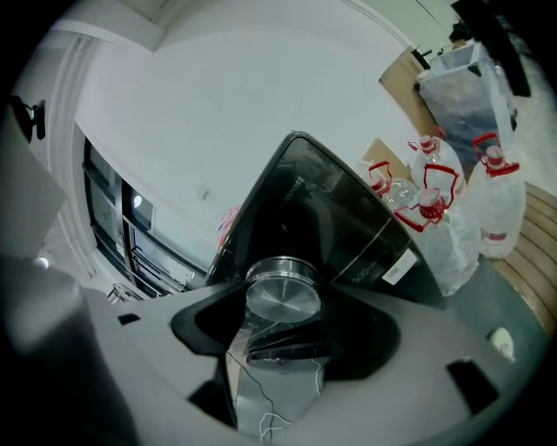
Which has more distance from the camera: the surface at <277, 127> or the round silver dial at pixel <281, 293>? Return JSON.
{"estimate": "surface at <277, 127>"}
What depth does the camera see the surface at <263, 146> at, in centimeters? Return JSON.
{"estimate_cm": 71.6}
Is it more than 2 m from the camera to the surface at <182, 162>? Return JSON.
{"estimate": false}
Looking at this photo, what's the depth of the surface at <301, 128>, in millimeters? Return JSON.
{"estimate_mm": 661}
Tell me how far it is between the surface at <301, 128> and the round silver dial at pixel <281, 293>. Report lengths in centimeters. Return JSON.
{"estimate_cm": 82.6}
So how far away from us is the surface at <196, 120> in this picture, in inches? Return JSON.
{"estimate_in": 24.8}
